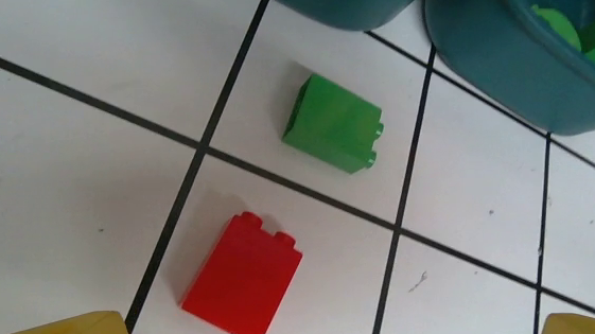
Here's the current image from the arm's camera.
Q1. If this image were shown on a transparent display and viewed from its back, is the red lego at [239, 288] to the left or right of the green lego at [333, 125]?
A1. Right.

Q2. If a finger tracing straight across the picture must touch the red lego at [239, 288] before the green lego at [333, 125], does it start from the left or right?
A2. Left.

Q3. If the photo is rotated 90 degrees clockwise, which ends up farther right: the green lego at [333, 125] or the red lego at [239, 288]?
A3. The green lego.

